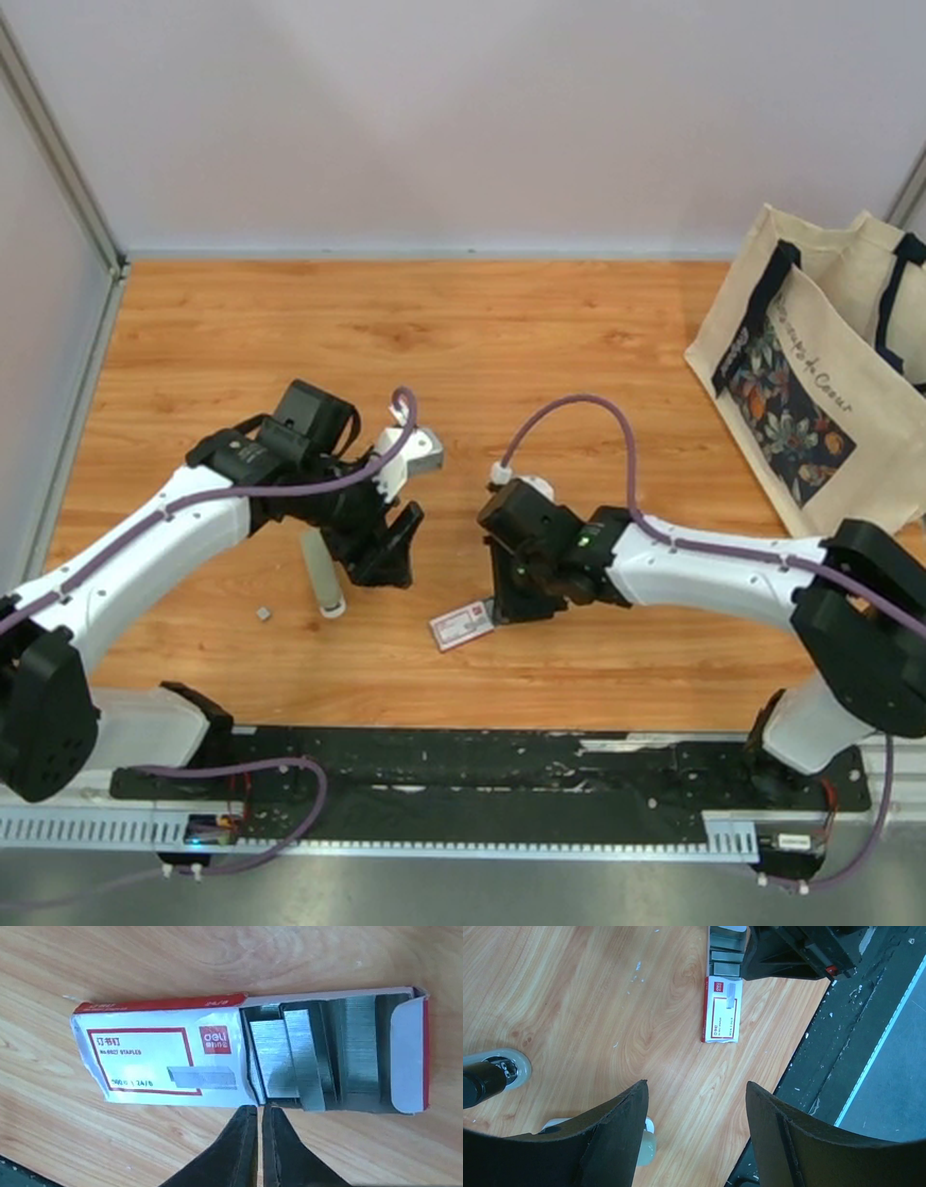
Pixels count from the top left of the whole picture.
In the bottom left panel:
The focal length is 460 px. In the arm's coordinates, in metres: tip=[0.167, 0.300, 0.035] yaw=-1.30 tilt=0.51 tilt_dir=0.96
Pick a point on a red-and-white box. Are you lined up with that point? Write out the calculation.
Red-and-white box: pixel (165, 1056)
Where the gripper would land: (252, 1101)
Gap right in the image ≈ -0.032 m
Gap up in the image ≈ 0.013 m
Image right, in the arm's axes = (cos(yaw), sin(yaw)) = (cos(-1.30), sin(-1.30)) = (0.267, -0.964)
Image up, in the arm's axes = (-sin(yaw), cos(yaw)) = (0.964, 0.267)
Move = gap right × image right + gap up × image up = -0.032 × (0.267, -0.964) + 0.013 × (0.964, 0.267) = (0.004, 0.034) m
Target = tip + move = (0.167, 0.300) + (0.004, 0.034) = (0.171, 0.334) m
Distance to move = √(0.004² + 0.034²) = 0.034 m
Lined up (within 0.02 m)? 0.034 ≥ 0.02, so no
